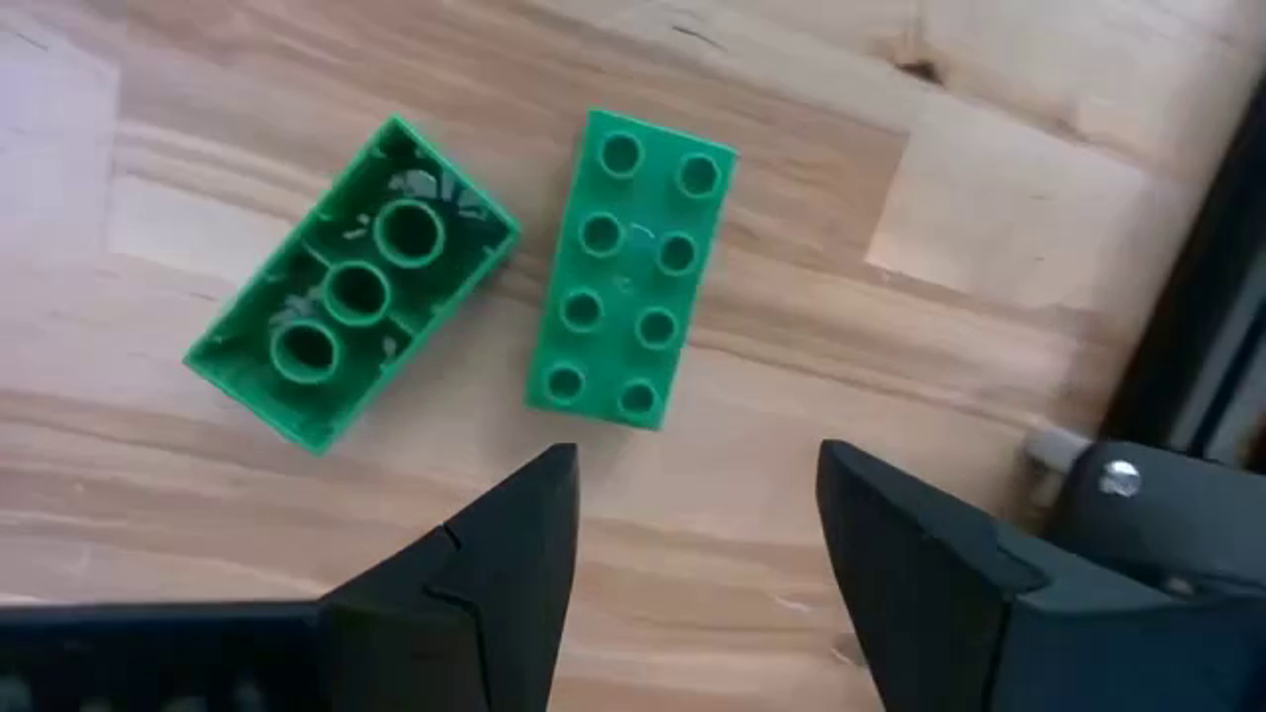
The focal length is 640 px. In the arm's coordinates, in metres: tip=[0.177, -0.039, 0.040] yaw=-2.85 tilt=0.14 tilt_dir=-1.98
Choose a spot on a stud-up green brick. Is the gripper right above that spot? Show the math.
Stud-up green brick: at (630, 267)
Where the gripper would land: (679, 404)
Offset right in the image ≈ -0.011 m
Offset up in the image ≈ 0.030 m
Image right, in the arm's axes = (cos(yaw), sin(yaw)) = (cos(-2.85), sin(-2.85)) = (-0.958, -0.287)
Image up, in the arm's axes = (-sin(yaw), cos(yaw)) = (0.287, -0.958)
Move = offset right · image right + offset up · image up = -0.011 · (-0.958, -0.287) + 0.030 · (0.287, -0.958) = (0.019, -0.026) m
Goal = tip + move = (0.177, -0.039) + (0.019, -0.026) = (0.196, -0.065) m
Length of the move = √(0.019² + (-0.026)²) = 0.032 m
Lined up (within 0.02 m)? 0.032 ≥ 0.02, so no
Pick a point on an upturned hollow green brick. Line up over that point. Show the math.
Upturned hollow green brick: at (353, 283)
Where the gripper would land: (679, 404)
Offset right in the image ≈ -0.068 m
Offset up in the image ≈ 0.028 m
Image right, in the arm's axes = (cos(yaw), sin(yaw)) = (cos(-2.85), sin(-2.85)) = (-0.958, -0.287)
Image up, in the arm's axes = (-sin(yaw), cos(yaw)) = (0.287, -0.958)
Move = offset right · image right + offset up · image up = -0.068 · (-0.958, -0.287) + 0.028 · (0.287, -0.958) = (0.073, -0.007) m
Goal = tip + move = (0.177, -0.039) + (0.073, -0.007) = (0.250, -0.046) m
Length of the move = √(0.073² + (-0.007)²) = 0.073 m
Lined up before moving (within 0.02 m)? 0.073 ≥ 0.02, so no
